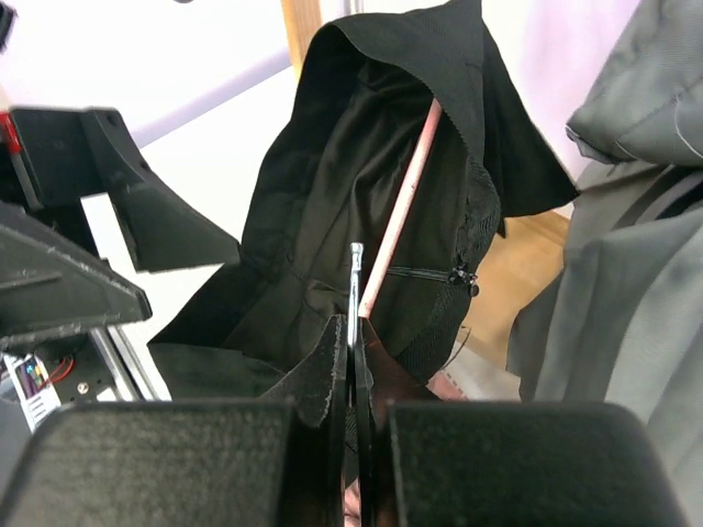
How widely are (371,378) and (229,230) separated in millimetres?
658

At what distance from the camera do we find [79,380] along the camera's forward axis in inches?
23.56

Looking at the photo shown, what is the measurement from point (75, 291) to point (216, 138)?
69.6 centimetres

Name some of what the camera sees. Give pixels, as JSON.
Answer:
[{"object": "pink hanger", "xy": [401, 209]}]

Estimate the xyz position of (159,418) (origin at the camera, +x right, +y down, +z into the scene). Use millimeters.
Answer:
(-15, 12, 33)

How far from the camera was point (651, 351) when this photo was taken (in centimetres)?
20.0

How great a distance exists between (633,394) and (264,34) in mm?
862

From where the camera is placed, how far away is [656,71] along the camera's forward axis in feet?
0.745

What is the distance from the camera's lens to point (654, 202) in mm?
373

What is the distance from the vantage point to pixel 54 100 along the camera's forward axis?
677mm

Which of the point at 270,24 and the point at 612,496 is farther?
the point at 270,24

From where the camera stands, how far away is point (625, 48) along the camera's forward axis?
331 mm

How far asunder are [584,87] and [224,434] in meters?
0.706

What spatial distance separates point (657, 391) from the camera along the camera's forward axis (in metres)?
0.207

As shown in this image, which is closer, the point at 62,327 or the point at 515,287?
the point at 62,327

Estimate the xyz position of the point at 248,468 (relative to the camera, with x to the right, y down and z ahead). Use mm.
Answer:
(-8, 14, 31)

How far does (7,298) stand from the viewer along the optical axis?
0.561 ft

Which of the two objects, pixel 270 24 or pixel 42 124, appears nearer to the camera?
pixel 42 124
